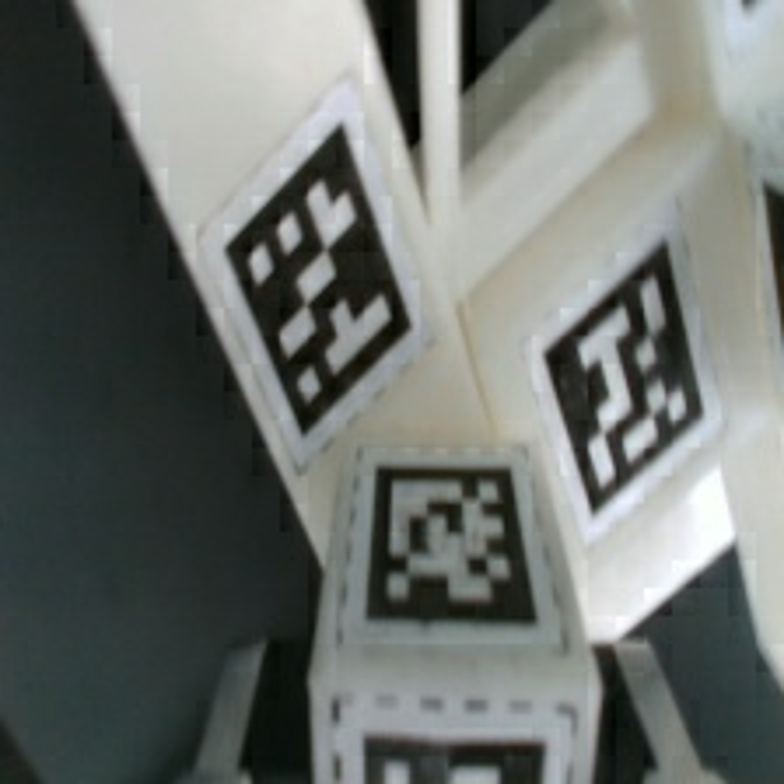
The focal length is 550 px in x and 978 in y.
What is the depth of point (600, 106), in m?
0.083
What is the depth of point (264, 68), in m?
0.072
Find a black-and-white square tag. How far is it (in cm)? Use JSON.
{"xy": [313, 264], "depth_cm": 7.9}
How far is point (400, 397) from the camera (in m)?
0.084
